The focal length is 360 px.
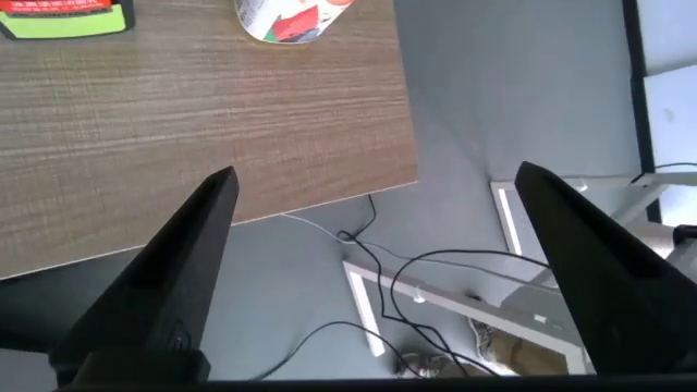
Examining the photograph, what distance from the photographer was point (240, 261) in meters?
0.970

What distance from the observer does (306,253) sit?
1063 millimetres

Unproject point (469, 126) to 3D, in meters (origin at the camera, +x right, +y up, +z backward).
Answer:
(0.493, 0.272, -1.402)

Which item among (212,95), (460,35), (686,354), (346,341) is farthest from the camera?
(460,35)

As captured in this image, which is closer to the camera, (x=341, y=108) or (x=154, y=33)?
(x=154, y=33)

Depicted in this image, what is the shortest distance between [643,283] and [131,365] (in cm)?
9.9

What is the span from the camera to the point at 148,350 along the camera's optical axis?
0.200 ft

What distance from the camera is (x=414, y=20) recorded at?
1.280 metres

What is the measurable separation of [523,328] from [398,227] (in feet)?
2.172

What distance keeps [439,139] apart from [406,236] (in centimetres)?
38.7

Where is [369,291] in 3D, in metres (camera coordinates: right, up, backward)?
(0.079, -0.312, -1.151)

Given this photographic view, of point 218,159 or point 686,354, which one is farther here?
point 218,159

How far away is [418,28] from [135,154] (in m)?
1.284

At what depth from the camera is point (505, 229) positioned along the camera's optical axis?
1.495 m

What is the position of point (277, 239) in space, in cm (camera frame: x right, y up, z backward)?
(-19.6, -12.6, -102.0)

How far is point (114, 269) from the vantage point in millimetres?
801

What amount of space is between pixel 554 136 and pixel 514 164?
0.337 m

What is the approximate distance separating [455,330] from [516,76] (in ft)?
3.630

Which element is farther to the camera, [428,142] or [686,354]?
[428,142]

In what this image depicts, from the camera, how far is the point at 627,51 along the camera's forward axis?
6.701 feet

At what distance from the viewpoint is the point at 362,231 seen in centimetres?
115.8

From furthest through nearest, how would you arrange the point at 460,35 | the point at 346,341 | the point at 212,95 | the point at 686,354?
1. the point at 460,35
2. the point at 346,341
3. the point at 212,95
4. the point at 686,354

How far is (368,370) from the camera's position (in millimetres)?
1159
